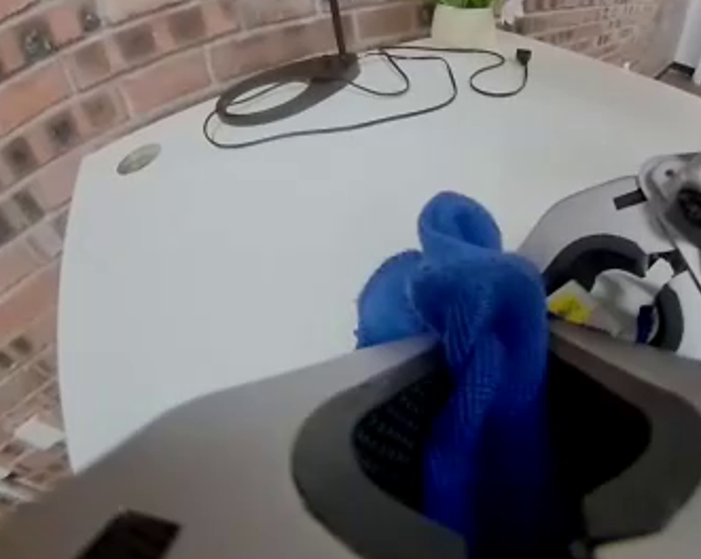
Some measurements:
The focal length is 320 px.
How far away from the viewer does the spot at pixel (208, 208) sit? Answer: Close to 29.2 centimetres.
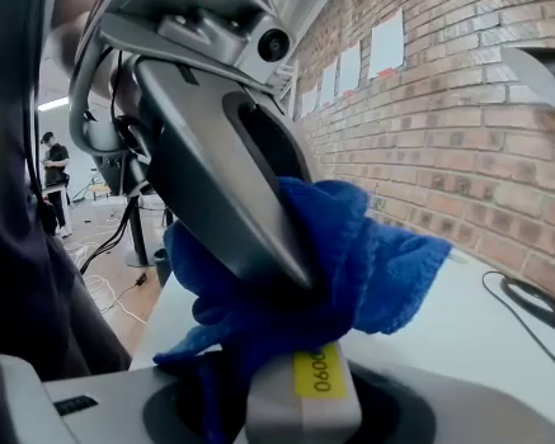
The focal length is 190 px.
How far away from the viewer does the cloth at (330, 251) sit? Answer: Close to 7.2 centimetres.
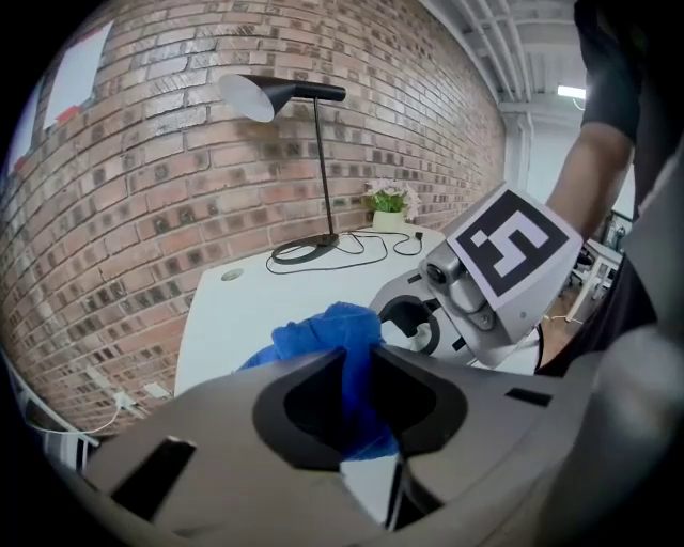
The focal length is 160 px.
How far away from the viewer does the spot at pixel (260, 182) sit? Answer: Close to 37.6 centimetres.
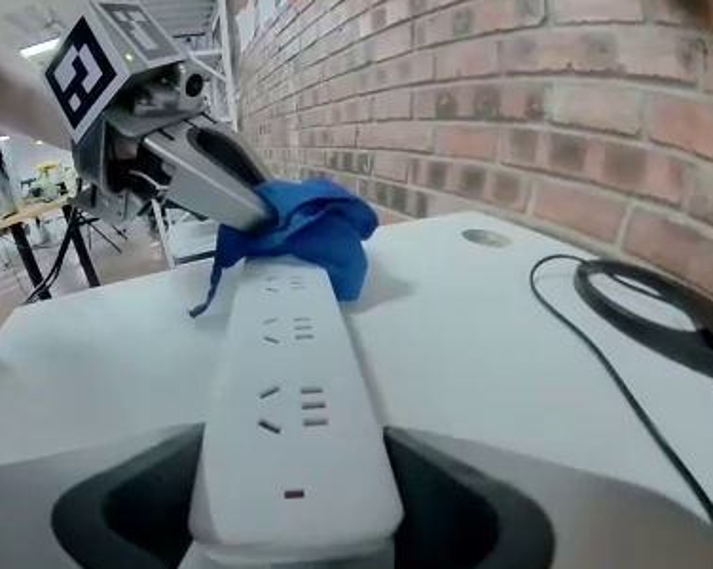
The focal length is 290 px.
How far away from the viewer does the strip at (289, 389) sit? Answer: Close to 9.8 centimetres.
